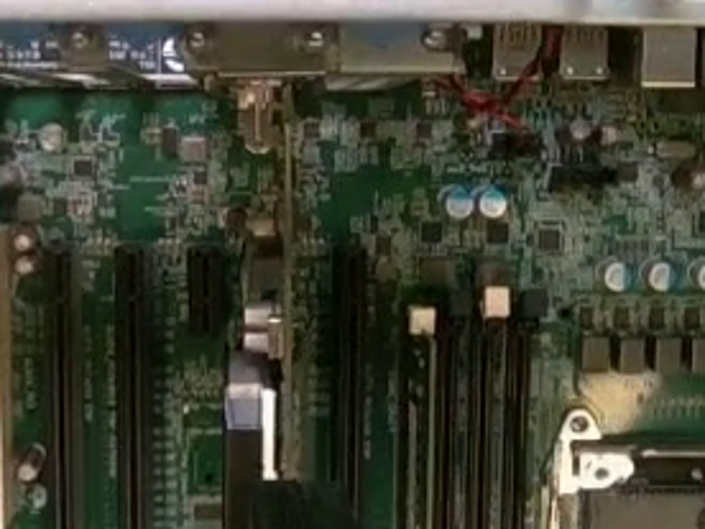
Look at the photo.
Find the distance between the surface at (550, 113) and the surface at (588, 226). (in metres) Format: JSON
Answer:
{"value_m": 0.034}
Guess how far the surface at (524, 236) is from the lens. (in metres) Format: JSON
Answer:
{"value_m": 0.294}
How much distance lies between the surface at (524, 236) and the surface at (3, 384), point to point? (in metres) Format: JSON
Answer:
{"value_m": 0.153}
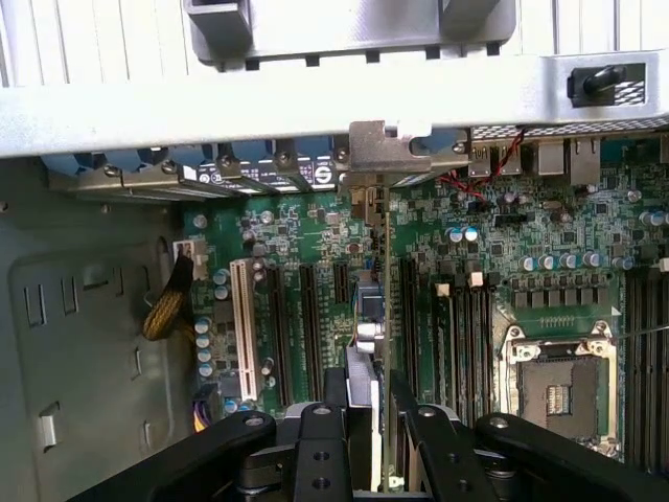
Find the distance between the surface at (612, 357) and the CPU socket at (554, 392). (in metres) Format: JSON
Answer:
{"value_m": 0.043}
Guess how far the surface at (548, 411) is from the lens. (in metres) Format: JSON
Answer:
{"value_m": 0.263}
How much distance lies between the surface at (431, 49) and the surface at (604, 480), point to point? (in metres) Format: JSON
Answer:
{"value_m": 0.261}
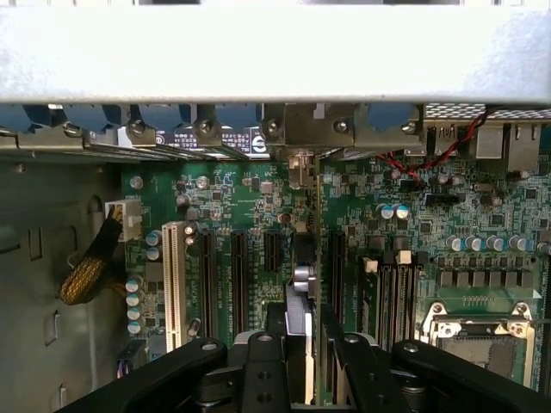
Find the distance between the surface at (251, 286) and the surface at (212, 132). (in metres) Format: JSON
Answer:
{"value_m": 0.138}
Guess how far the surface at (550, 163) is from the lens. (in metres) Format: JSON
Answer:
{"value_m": 0.211}
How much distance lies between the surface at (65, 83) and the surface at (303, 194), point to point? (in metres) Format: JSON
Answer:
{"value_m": 0.164}
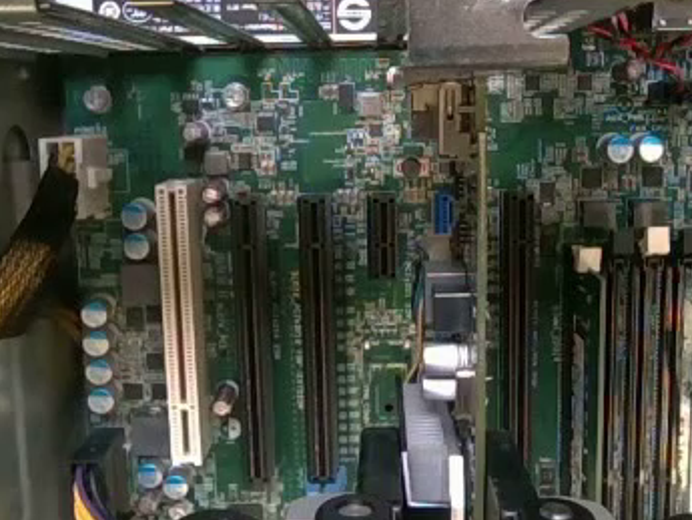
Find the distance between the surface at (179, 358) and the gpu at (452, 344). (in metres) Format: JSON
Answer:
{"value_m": 0.116}
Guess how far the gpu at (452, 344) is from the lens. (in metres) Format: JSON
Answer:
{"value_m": 0.147}
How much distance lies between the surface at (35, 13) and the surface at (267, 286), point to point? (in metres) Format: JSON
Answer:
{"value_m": 0.129}
